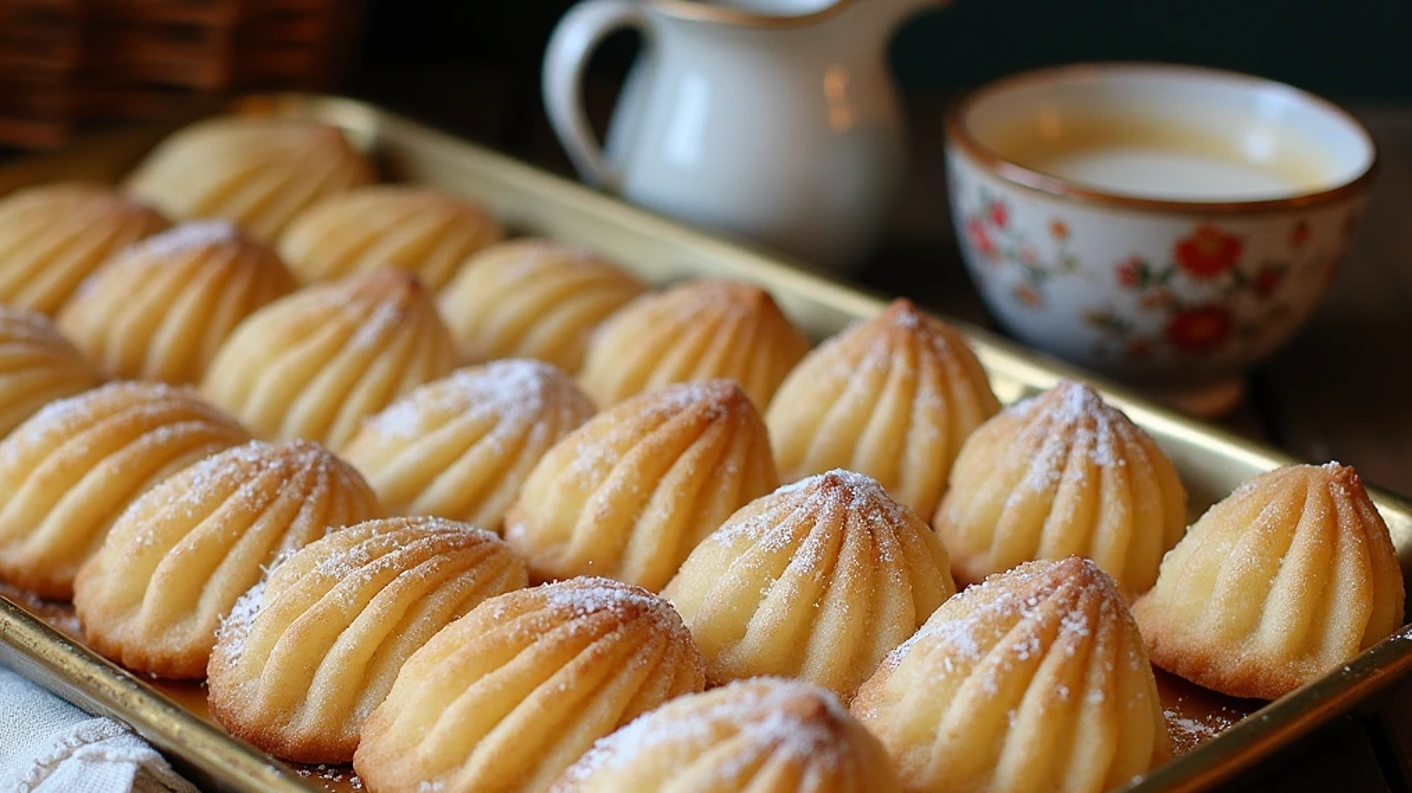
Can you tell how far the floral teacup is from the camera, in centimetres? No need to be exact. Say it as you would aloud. Sixty centimetres
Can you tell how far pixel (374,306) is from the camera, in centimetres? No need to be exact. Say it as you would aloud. Fifty-nine centimetres
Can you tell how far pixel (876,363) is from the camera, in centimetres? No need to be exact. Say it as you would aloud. Fifty-six centimetres
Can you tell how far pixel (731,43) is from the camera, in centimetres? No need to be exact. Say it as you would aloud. Sixty-five centimetres
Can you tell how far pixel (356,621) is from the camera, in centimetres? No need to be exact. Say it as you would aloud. Forty-eight centimetres
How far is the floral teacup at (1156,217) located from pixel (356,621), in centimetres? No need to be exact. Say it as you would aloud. Twenty-one centimetres
